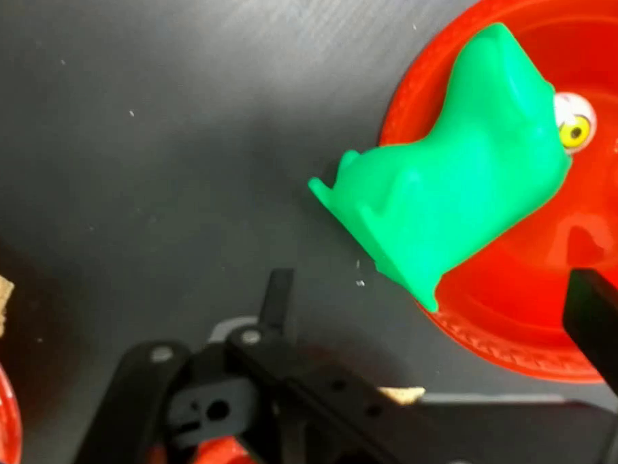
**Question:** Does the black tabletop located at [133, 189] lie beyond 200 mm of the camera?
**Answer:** Yes

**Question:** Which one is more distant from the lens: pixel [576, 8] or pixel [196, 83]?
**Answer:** Pixel [196, 83]

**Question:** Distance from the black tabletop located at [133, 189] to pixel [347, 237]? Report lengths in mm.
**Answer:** 120 mm

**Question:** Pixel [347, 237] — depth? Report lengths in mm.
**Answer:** 288 mm

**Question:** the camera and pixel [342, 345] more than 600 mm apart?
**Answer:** No

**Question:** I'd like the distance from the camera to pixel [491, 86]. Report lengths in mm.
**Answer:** 215 mm

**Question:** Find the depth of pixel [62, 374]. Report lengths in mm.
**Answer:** 300 mm

